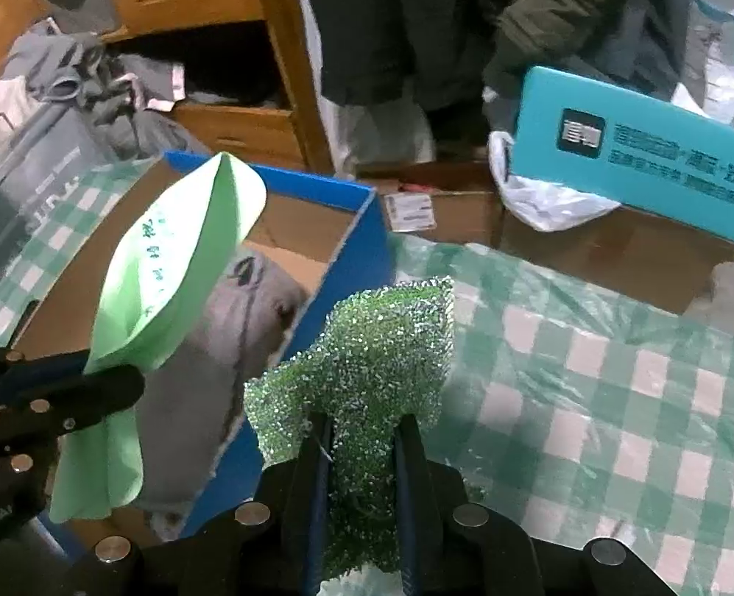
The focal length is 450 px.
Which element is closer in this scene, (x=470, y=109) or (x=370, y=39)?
(x=370, y=39)

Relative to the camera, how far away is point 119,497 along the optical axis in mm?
147

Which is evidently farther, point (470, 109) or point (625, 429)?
point (470, 109)

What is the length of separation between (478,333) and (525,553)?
289mm

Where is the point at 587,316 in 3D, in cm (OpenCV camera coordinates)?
(17.9, 1.4, 33.8)

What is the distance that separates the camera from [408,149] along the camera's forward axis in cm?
85.6

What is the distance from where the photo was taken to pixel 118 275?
0.176 meters

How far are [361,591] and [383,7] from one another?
0.611 meters

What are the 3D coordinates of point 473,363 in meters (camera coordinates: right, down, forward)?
(0.081, 0.049, 0.334)

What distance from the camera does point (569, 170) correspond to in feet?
1.562

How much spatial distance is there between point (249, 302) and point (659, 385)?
1.082ft

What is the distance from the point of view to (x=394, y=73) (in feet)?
1.847

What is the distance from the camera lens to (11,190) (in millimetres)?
503

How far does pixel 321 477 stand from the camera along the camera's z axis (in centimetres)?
9.2

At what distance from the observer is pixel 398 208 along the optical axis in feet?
2.466

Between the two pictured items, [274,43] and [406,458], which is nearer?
[406,458]

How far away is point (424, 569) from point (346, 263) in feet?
0.762
